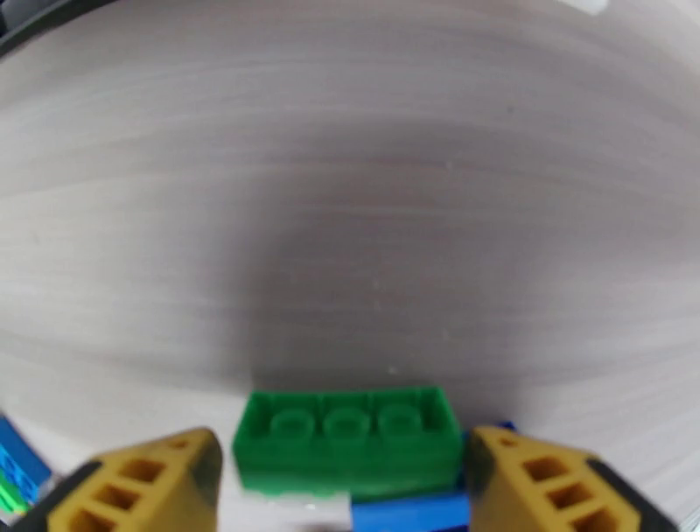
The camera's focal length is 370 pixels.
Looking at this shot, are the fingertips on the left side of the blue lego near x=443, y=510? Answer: yes
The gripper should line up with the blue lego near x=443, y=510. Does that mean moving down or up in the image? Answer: down
